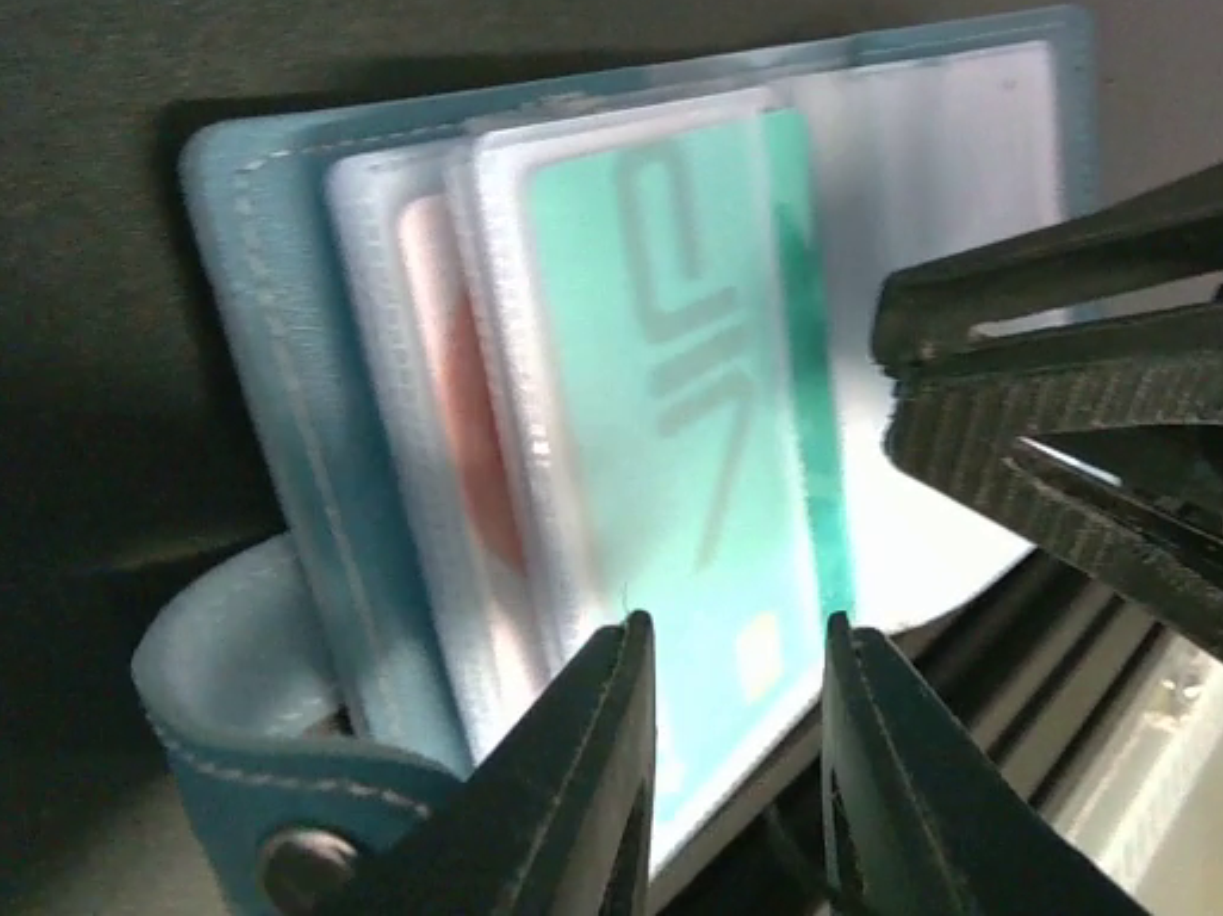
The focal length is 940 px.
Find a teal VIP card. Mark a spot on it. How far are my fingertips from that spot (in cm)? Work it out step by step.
Where the fingertips would meet: at (740, 675), depth ≈ 9.6 cm
Teal VIP card: at (687, 432), depth ≈ 12.0 cm
Ahead = object depth − fingertip depth = 12.0 − 9.6 = 2.4 cm
Right of the fingertips ≈ -0.7 cm
Down from the fingertips ≈ -2.3 cm
Straight-line distance = √(ahead² + right² + down²) = √(2.4² + (-0.7)² + (-2.3)²) = 3.4 cm
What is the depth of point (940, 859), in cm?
5.3
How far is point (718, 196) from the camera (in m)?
0.120
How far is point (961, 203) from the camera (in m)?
0.160
